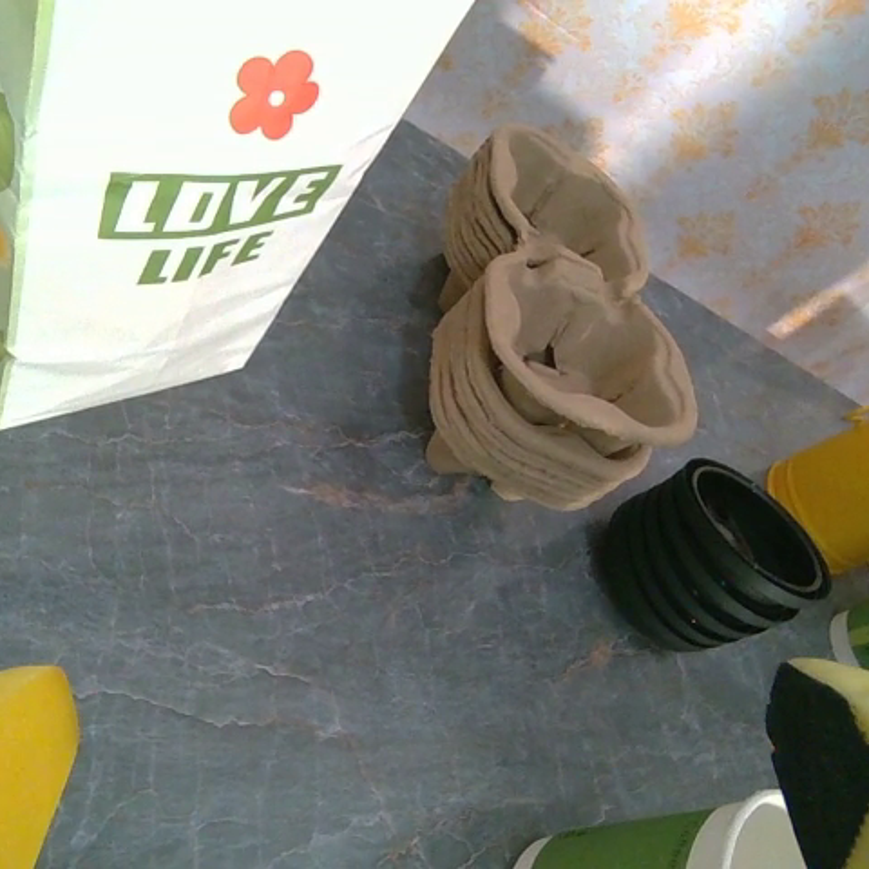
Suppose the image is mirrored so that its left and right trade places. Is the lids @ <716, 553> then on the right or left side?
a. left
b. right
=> a. left
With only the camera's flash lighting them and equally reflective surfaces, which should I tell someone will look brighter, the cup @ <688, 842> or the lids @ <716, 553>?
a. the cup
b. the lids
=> a. the cup
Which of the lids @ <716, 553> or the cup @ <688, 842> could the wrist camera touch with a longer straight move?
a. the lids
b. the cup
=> a. the lids
